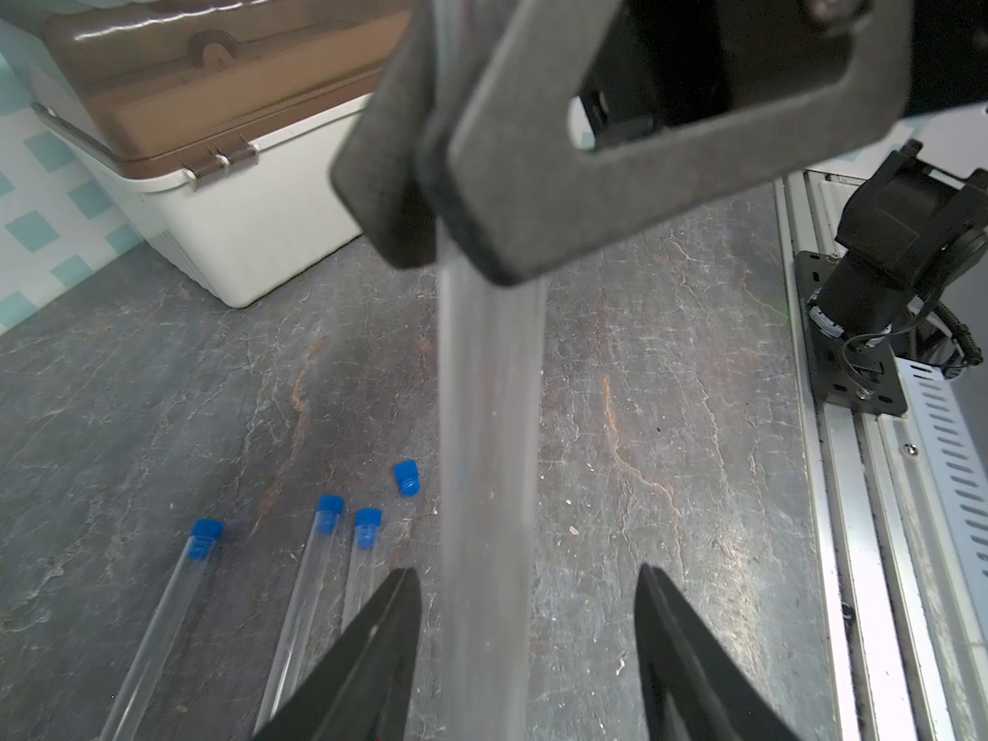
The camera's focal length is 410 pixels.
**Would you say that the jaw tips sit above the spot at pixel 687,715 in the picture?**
yes

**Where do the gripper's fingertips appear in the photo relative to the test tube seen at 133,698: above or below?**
above

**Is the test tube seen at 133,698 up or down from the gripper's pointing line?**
down

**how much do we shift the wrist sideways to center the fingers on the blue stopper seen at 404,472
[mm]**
left 87 millimetres

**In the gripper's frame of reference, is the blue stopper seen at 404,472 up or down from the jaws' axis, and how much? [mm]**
down 114 millimetres

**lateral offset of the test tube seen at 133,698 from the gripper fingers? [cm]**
left 21.3 centimetres

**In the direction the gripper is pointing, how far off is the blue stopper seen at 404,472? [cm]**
16.9 centimetres

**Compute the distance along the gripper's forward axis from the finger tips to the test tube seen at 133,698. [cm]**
6.1 centimetres

